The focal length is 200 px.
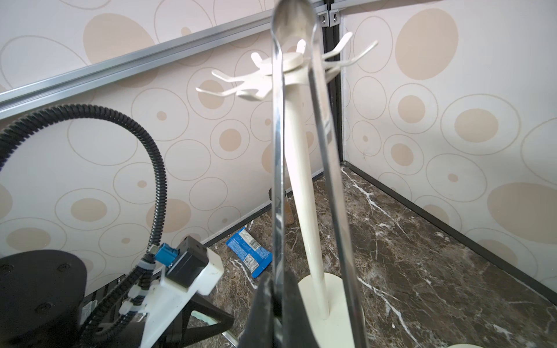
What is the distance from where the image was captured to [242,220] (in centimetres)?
64.3

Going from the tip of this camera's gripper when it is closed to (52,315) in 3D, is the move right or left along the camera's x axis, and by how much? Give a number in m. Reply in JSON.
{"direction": "left", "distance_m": 0.139}

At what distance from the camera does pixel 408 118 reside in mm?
432

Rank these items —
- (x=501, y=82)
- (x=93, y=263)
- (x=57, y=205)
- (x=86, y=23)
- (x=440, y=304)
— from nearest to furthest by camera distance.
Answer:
1. (x=501, y=82)
2. (x=86, y=23)
3. (x=440, y=304)
4. (x=57, y=205)
5. (x=93, y=263)

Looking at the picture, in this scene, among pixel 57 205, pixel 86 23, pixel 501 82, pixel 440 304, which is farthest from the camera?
pixel 57 205

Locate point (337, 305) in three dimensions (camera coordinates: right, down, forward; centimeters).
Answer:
(11.3, 23.2, 36.5)

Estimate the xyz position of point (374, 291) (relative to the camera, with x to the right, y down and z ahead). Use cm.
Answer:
(18.6, 21.2, 37.1)

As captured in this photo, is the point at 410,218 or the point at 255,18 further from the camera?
the point at 410,218

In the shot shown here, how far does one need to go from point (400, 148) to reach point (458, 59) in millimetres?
203

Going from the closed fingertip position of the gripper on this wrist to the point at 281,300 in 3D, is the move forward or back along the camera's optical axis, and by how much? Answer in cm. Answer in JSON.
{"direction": "back", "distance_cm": 2.0}

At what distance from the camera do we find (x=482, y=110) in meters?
0.318

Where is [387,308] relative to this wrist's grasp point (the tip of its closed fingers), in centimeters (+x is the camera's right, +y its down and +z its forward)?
(19.7, 17.7, 25.3)

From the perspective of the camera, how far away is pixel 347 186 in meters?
0.576

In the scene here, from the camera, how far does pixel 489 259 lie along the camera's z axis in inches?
14.50

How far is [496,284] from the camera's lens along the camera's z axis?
1.109 feet

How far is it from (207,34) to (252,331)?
1.425ft

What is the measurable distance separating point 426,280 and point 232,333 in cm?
38.0

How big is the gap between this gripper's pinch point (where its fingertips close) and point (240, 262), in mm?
425

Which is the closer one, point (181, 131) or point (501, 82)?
point (501, 82)

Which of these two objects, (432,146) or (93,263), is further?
(93,263)

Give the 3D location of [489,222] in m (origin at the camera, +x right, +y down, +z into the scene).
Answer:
(0.414, 0.091, 0.378)

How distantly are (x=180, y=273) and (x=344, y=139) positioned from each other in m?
0.599

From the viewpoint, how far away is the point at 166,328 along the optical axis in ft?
0.627

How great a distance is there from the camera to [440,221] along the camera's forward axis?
0.456 meters

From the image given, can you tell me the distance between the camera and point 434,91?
0.366 meters

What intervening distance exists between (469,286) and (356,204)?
24.6 centimetres

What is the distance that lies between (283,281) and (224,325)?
243 mm
